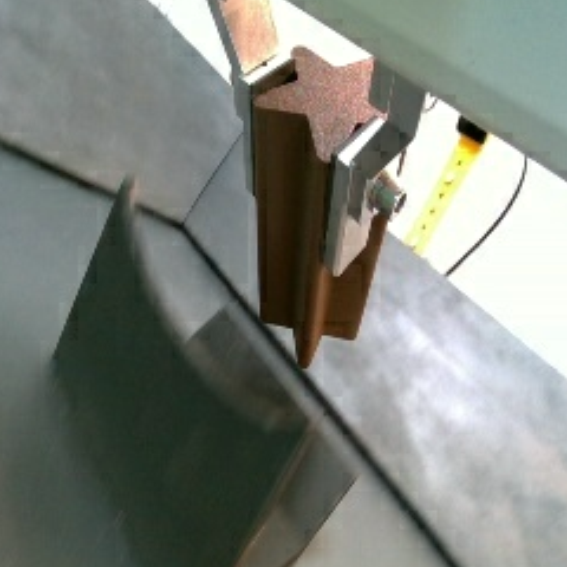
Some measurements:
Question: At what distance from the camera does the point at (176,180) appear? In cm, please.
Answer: Depth: 46.3 cm.

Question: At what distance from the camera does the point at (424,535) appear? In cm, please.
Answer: Depth: 28.8 cm.

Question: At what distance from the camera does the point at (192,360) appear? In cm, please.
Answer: Depth: 13.0 cm.

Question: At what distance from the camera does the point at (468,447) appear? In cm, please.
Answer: Depth: 31.9 cm.

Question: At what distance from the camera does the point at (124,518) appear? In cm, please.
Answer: Depth: 13.8 cm.

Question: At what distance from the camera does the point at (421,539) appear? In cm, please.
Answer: Depth: 28.1 cm.

